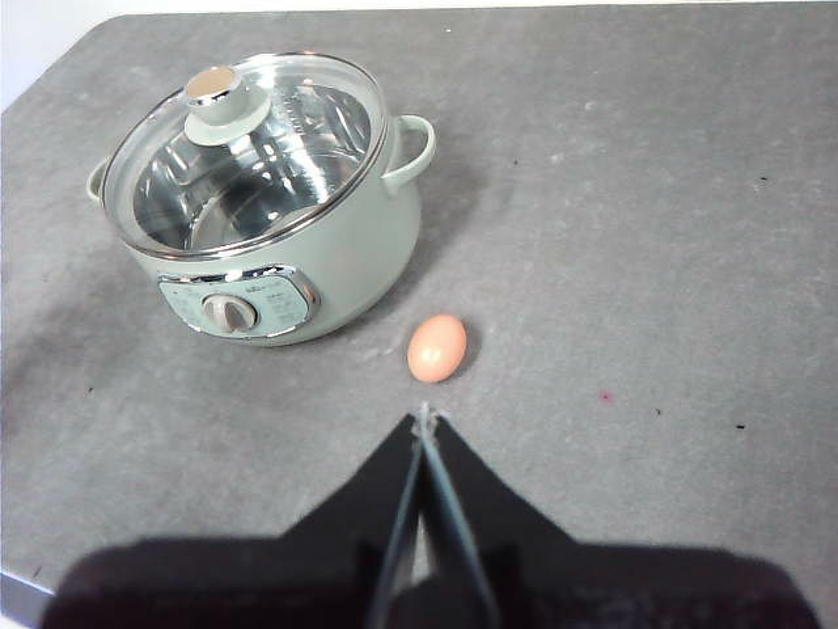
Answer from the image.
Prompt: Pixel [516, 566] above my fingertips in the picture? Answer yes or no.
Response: No.

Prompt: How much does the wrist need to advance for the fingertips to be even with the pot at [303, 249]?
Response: I'd say 0.294 m.

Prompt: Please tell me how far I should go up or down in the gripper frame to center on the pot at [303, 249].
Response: It's 0.038 m down.

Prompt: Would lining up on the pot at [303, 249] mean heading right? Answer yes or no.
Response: No

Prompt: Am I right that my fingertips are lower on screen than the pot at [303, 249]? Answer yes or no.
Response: Yes.

